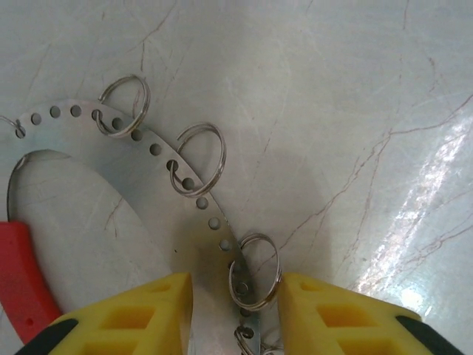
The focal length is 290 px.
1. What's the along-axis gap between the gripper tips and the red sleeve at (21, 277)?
about 0.6in
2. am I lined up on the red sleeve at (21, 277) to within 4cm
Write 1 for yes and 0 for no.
0
